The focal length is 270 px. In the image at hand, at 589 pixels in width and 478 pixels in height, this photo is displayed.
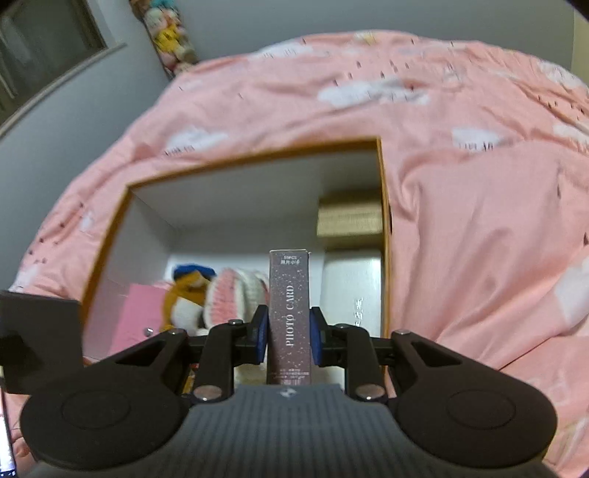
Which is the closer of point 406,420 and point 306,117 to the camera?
point 406,420

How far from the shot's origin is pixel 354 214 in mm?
234

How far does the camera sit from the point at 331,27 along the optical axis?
142.6 cm

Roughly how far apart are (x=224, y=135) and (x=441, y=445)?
527 millimetres

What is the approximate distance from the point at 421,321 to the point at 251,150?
0.356 meters

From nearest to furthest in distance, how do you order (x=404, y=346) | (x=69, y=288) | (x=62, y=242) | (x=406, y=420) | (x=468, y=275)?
1. (x=406, y=420)
2. (x=404, y=346)
3. (x=468, y=275)
4. (x=69, y=288)
5. (x=62, y=242)

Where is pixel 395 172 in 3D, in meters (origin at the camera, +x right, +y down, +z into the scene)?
(0.128, -0.092, 0.309)

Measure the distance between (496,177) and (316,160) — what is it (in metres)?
0.191

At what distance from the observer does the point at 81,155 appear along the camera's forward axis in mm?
1184

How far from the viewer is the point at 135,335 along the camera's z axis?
0.254 meters

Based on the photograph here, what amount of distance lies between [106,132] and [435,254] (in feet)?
6.016

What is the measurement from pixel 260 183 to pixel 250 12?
6.463ft

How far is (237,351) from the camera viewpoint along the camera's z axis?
0.298 ft

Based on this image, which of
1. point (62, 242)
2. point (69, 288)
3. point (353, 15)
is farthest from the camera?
point (353, 15)

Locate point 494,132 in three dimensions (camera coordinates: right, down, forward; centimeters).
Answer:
(36.1, -20.3, 35.6)

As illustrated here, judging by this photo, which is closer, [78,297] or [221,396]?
[221,396]

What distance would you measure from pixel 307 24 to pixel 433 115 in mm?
1660

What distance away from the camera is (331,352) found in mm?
91

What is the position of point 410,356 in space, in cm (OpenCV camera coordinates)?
(3.6, 3.3, 7.2)

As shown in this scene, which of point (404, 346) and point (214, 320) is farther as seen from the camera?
point (214, 320)

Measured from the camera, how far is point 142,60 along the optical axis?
4.810 ft

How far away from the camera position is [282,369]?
0.119 metres

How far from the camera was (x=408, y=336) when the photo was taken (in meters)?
0.086
